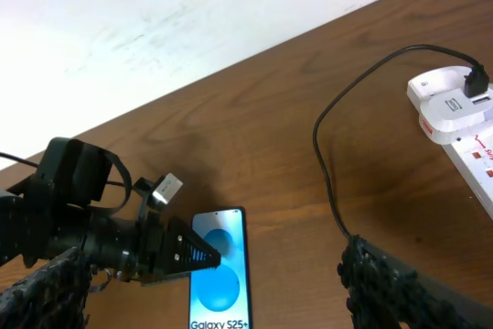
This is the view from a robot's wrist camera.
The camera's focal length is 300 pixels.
- offset to the plug @ (479, 83), gripper frame: right 26 cm / up 2 cm / forward 22 cm
- the socket @ (483, 156) approach depth from the jaw tips: 20 cm
- the socket @ (483, 156) left-right relation to gripper: right
